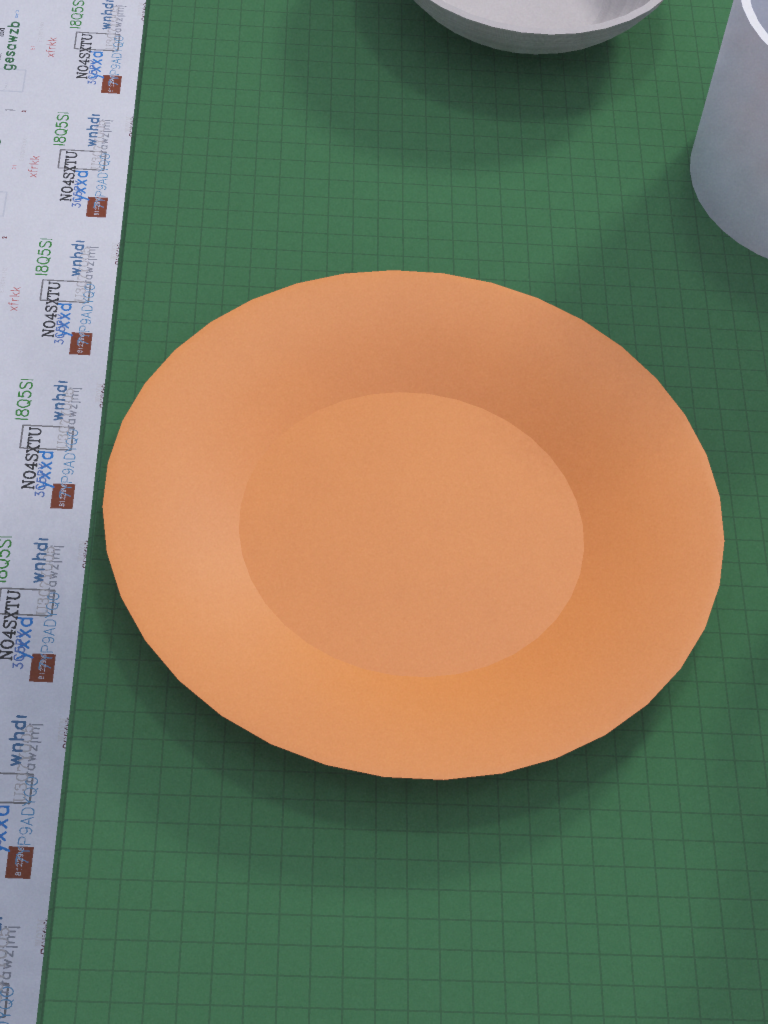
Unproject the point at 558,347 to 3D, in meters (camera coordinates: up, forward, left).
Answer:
(0.053, 0.632, -0.056)

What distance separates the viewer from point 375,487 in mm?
607

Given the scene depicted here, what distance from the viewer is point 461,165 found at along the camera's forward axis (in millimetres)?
697

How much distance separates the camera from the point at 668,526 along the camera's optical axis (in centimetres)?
59.5

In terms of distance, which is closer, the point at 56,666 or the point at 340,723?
the point at 340,723

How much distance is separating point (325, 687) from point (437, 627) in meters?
0.042

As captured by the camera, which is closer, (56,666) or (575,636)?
(575,636)

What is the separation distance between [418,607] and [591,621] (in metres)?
0.051

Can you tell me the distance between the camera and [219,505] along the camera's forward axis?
1.954ft

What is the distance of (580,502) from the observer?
0.609 m

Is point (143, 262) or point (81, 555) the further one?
point (81, 555)

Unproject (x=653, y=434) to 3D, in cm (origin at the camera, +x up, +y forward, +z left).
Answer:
(2.4, 61.4, -8.4)

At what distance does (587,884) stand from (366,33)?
0.348 metres

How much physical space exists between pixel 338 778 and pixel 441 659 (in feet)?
0.158

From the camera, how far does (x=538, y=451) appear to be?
2.034 feet

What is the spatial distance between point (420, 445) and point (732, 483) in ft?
0.329

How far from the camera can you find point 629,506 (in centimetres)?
60.3

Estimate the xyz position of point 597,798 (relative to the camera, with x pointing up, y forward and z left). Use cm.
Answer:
(-8.1, 55.5, -6.0)

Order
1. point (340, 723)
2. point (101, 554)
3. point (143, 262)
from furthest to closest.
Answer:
1. point (143, 262)
2. point (101, 554)
3. point (340, 723)

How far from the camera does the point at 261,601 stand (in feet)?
1.901

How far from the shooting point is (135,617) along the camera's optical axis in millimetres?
558

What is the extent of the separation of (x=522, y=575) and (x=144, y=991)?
169 millimetres

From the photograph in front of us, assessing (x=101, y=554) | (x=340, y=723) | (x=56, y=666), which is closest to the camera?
(x=340, y=723)
